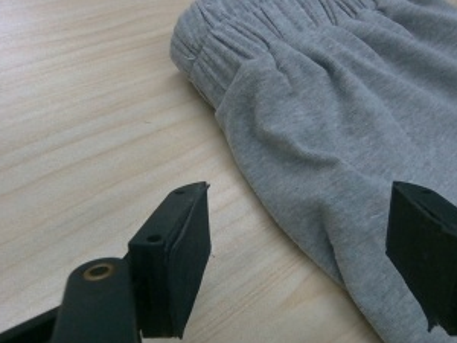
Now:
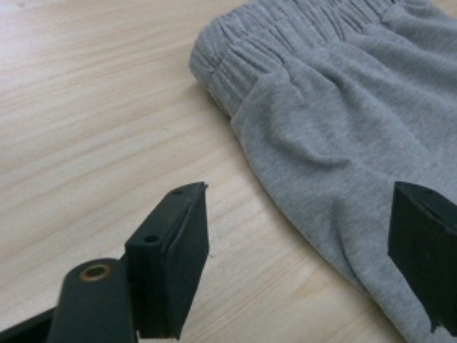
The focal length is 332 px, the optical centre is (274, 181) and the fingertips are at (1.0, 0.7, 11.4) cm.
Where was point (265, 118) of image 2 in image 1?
[250, 109]
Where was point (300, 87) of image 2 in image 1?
[288, 74]
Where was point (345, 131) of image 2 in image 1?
[335, 123]
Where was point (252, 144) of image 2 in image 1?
[235, 138]
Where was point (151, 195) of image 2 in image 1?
[130, 194]
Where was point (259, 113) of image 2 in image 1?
[243, 103]
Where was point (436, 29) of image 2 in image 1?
[435, 18]
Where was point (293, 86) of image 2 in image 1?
[279, 72]
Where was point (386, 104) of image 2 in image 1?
[378, 96]
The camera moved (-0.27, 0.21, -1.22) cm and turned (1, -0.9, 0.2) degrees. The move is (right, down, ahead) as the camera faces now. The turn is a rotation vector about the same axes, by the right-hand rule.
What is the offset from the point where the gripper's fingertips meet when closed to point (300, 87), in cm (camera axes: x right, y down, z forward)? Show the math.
Same point in image 1: (288, 74)
Lens distortion: small
Corrected for the turn = (288, 74) rotated by (-1, 0.9, -0.2) degrees = (293, 80)
Disparity in x = 293 − 300 = -7 px, too small to triangulate
Estimated depth ≈ 16.4 cm
Right of the camera = (x − centre x) × depth ÷ focal length = (300 − 274) × 16.4 ÷ 332 = 1.3 cm
Down from the camera = (y − centre y) × depth ÷ focal length = (87 − 181) × 16.4 ÷ 332 = -4.6 cm
From the fingertips = (right, down, depth) − fingertips = (1.3, -4.6, 16.4) − (1.0, 0.7, 11.4) = (0.3, -5.3, 5.0) cm
Between the fingers? no
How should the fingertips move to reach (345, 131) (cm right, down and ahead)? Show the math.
Same point in image 1: (335, 123)
Lens distortion: small
Corrected for the turn = (335, 123) rotated by (-1, 0.9, -0.2) degrees = (340, 129)
Disparity in x = 340 − 345 = -5 px, too small to triangulate
Estimated depth ≈ 17.6 cm
Right of the camera = (x − centre x) × depth ÷ focal length = (345 − 274) × 17.6 ÷ 332 = 3.8 cm
Down from the camera = (y − centre y) × depth ÷ focal length = (131 − 181) × 17.6 ÷ 332 = -2.7 cm
From the fingertips = (right, down, depth) − fingertips = (3.8, -2.7, 17.6) − (1.0, 0.7, 11.4) = (2.8, -3.4, 6.2) cm
Between the fingers? no
